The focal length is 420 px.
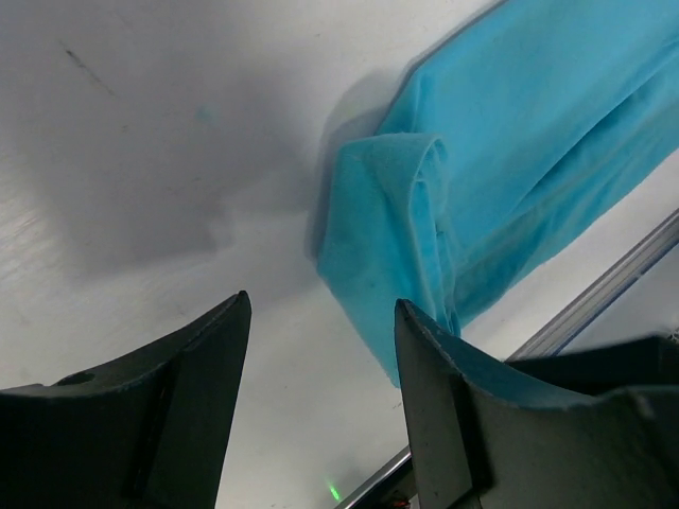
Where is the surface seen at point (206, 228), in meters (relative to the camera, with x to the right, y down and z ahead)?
(-0.050, -0.011, 0.156)

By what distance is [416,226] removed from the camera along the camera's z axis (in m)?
0.167

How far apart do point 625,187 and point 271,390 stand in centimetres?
29.3

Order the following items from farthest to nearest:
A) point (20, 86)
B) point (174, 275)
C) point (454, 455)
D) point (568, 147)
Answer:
point (568, 147)
point (174, 275)
point (20, 86)
point (454, 455)

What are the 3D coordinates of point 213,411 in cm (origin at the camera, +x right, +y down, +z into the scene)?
(-3.3, 4.1, 10.9)

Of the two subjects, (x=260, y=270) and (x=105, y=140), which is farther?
(x=260, y=270)

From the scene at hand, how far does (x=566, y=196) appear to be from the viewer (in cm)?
27.7

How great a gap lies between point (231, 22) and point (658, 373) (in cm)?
20.2

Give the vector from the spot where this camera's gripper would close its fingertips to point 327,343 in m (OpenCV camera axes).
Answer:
(0.000, 0.031, 0.086)

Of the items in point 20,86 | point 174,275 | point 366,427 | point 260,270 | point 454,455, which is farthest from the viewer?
point 366,427

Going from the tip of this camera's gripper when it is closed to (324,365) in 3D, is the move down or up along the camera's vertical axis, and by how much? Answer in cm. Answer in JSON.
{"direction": "down", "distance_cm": 4.6}

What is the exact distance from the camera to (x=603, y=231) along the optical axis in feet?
1.196

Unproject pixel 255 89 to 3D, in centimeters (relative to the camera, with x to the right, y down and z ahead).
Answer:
(-2.8, -5.6, 13.9)

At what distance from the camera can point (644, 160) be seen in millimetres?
302

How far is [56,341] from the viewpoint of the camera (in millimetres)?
148

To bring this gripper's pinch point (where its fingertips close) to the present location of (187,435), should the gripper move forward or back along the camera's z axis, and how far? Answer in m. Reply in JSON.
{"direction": "back", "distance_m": 0.058}

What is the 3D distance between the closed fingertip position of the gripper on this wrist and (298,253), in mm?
45

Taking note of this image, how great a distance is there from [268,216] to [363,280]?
0.052 meters

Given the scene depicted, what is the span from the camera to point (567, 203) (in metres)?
0.280

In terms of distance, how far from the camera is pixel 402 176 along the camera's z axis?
148mm

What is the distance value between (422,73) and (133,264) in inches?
5.20

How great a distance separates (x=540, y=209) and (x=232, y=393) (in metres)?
0.227

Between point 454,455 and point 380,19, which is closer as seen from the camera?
point 454,455

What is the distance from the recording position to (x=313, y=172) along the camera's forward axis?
0.169 meters

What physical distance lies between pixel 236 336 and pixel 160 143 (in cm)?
6.6

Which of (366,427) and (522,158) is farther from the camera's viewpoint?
(366,427)

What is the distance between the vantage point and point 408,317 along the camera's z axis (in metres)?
0.126
